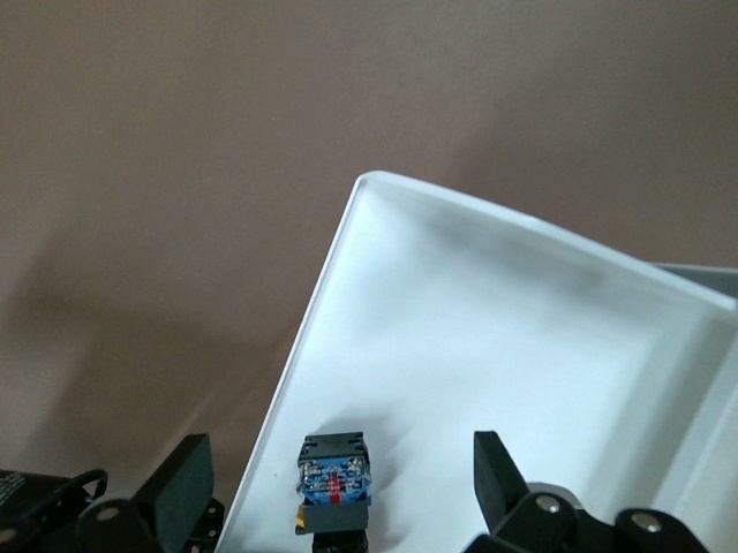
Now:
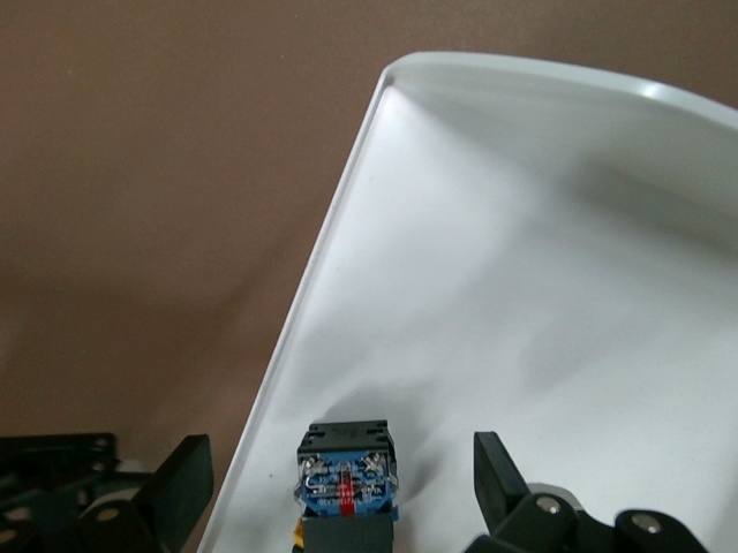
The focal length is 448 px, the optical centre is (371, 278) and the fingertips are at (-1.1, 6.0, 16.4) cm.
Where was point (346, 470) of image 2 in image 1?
[334, 471]
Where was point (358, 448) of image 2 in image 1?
[342, 455]
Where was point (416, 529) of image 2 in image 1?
[389, 511]
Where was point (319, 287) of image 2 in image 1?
[312, 334]
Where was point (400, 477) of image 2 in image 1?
[373, 474]
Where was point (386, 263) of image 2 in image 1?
[360, 316]
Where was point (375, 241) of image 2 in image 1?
[350, 300]
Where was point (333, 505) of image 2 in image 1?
[325, 496]
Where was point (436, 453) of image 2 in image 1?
[403, 455]
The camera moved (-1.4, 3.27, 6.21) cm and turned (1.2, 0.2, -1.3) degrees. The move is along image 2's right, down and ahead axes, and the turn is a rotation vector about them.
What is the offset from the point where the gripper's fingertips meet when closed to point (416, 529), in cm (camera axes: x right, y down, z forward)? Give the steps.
Match in image 1: (389, 511)
Lens distortion: small
Without the rotation = (389, 511) rotated by (-1.2, -0.2, 1.3) degrees = (382, 523)
Parallax in x = 382 − 416 = -34 px
Pixels from centre = 382 − 371 = 11 px
Depth = (focal length × move right − pixels from centre × move ahead) ÷ parallax = (448 × (-1.4) − 11 × 6.21) ÷ (-34) = (-627.2 − 68.31) ÷ (-34) = -695.51 ÷ (-34) = 20.5 cm
Right of the camera ≈ 2.1 cm
Down from the camera ≈ 11.7 cm
From the fingertips = (right, down, depth) − fingertips = (2.1, 11.7, 20.5) − (-1.1, 6.0, 16.4) = (3.2, 5.7, 4.1) cm
Between the fingers? no
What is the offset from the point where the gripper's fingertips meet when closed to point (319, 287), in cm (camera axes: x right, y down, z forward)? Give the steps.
Match in image 1: (312, 334)
Lens distortion: small
Without the rotation = (312, 334) rotated by (-1.2, -0.2, 1.3) degrees = (309, 342)
Parallax in y = 342 − 287 = 55 px
Pixels from centre = 342 − 278 = 64 px
Depth = (focal length × move down − pixels from centre × move ahead) ÷ parallax = (448 × 3.27 − 64 × 6.21) ÷ 55 = (1464.96 − 397.44) ÷ 55 = 1067.52 ÷ 55 = 19.4 cm
Right of the camera = (x − centre x) × depth ÷ focal length = (319 − 371) × 19.4 ÷ 448 = -2.3 cm
Down from the camera = (y − centre y) × depth ÷ focal length = (287 − 278) × 19.4 ÷ 448 = 0.4 cm
From the fingertips = (right, down, depth) − fingertips = (-2.3, 0.4, 19.4) − (-1.1, 6.0, 16.4) = (-1.2, -5.6, 3.0) cm
Between the fingers? no
